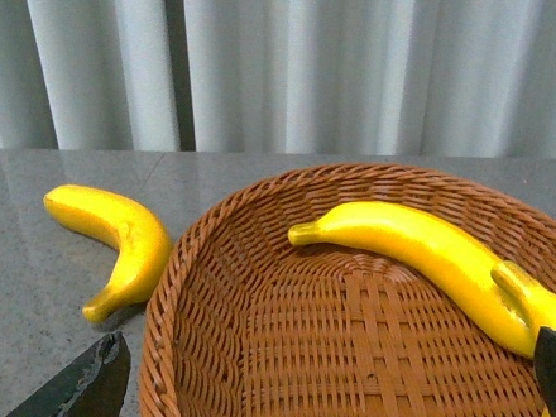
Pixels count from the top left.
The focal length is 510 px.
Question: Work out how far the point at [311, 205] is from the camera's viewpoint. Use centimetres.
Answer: 40.0 cm

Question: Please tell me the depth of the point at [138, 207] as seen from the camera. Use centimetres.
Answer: 40.9 cm

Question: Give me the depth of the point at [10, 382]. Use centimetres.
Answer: 29.2 cm

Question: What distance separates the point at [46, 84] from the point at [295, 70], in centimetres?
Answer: 31.5 cm

